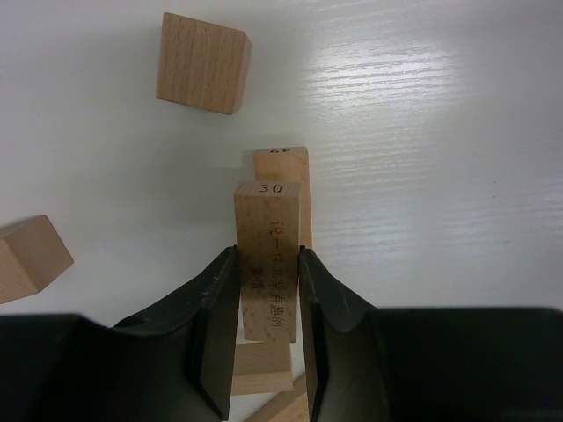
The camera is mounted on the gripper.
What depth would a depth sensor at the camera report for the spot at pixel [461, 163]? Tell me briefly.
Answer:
168mm from the camera.
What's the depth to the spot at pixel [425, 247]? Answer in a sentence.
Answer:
I'd say 183mm.
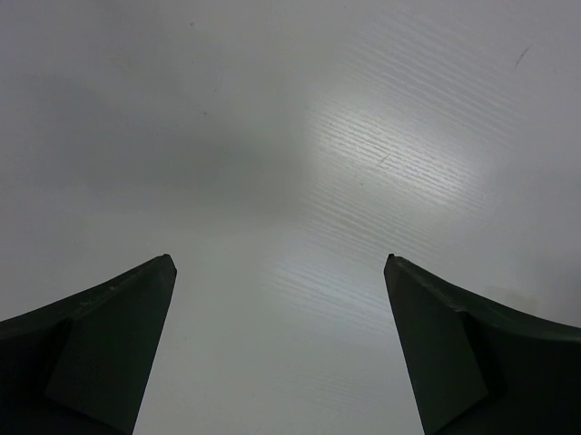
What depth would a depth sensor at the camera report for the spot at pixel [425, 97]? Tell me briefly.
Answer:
237mm from the camera.
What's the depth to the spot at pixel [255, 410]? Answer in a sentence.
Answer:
I'd say 324mm.
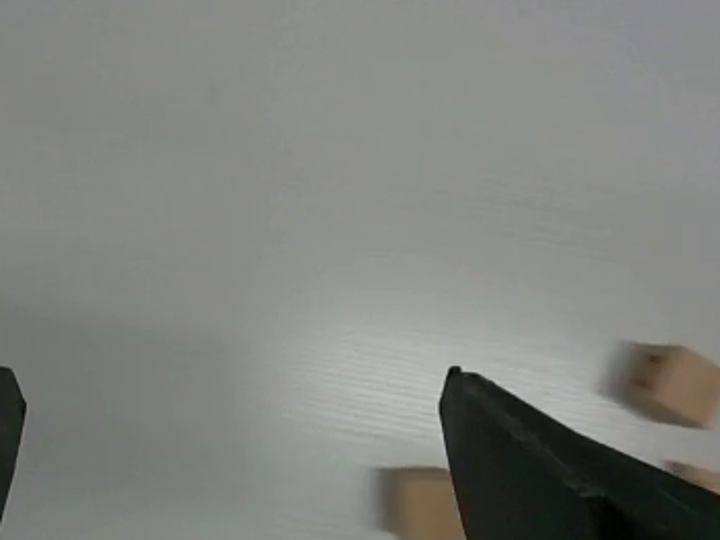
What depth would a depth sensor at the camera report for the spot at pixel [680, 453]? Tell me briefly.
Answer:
418mm from the camera.
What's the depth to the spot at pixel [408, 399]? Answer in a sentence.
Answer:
I'd say 395mm.
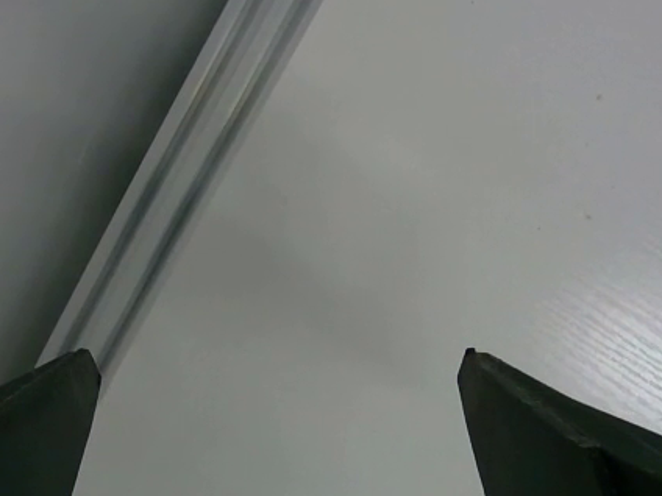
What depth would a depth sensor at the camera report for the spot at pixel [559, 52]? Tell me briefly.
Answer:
281mm from the camera.
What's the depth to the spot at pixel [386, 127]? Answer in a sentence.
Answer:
I'd say 297mm.
